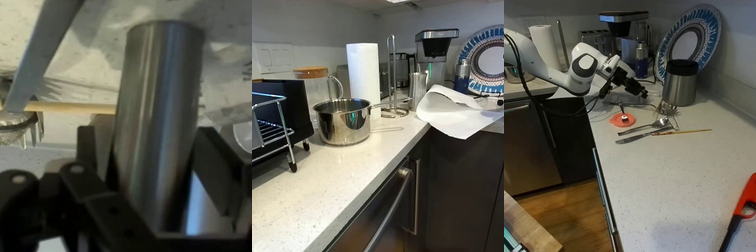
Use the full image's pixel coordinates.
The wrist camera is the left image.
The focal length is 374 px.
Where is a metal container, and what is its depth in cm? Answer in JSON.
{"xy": [163, 90], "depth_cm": 13.9}
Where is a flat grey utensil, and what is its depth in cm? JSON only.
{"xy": [63, 4], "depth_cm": 10.5}
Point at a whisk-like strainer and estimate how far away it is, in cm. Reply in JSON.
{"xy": [2, 119], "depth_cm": 23.0}
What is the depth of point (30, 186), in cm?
11.3
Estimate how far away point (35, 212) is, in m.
0.115
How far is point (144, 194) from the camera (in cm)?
13.4
